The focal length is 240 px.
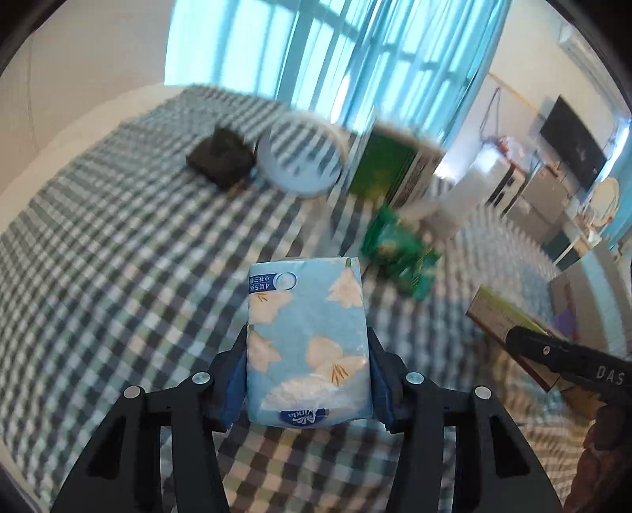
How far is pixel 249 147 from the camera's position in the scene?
20.2 cm

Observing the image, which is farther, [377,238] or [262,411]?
[377,238]

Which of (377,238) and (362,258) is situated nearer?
(377,238)

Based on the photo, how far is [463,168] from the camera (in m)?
1.44

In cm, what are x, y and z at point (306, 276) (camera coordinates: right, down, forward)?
(0.0, 0.3, 11.0)

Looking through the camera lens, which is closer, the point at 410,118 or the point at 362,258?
the point at 362,258

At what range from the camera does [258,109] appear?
310 mm

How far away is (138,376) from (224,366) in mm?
78

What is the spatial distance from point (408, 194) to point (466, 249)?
0.11 meters

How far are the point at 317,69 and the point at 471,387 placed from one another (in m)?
1.61

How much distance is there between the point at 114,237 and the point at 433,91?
6.544 ft

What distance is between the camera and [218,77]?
1.859 ft

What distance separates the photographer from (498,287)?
0.23m

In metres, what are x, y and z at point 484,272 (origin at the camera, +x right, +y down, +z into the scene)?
(0.216, 0.003, 0.237)

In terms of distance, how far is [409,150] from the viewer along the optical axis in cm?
19.2

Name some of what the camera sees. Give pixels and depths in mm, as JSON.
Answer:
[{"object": "checked cloth", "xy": [118, 276], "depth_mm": 138}]

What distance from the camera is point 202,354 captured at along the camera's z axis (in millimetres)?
129

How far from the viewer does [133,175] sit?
19.7cm
